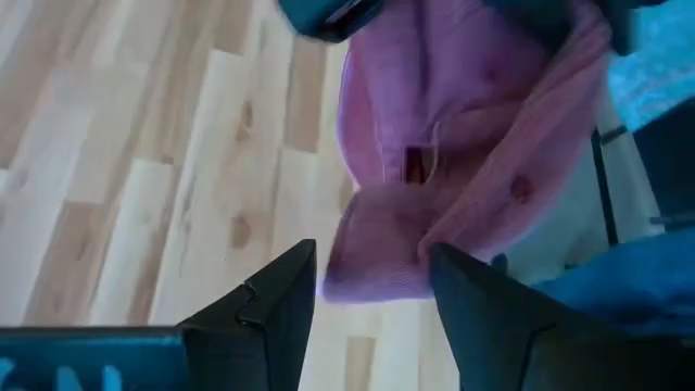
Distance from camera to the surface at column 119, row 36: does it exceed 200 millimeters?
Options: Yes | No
Yes
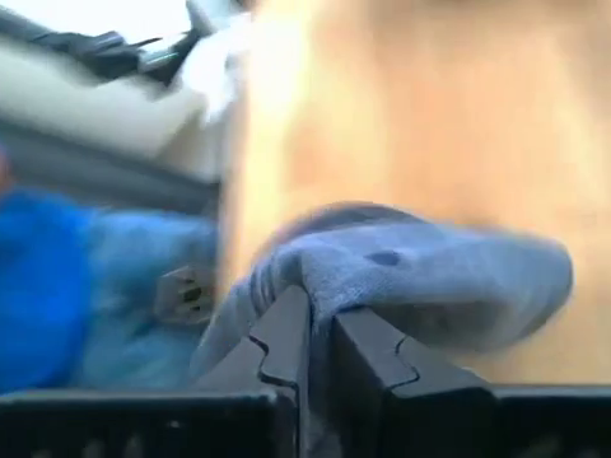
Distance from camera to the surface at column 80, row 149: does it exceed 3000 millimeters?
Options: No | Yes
No
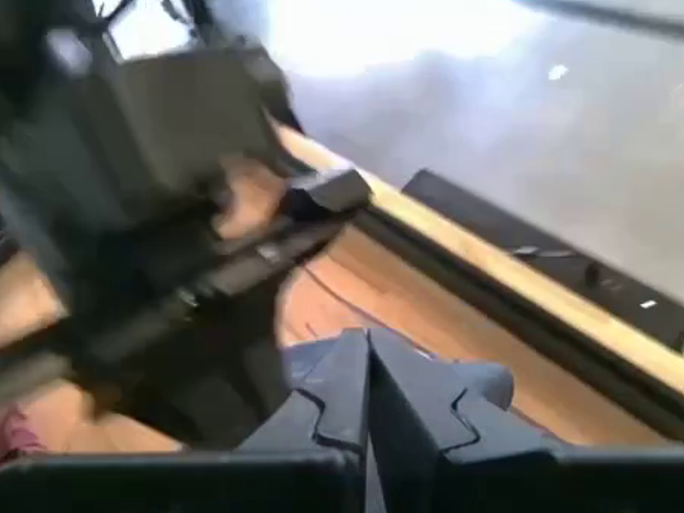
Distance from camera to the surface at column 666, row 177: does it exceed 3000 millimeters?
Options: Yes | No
No
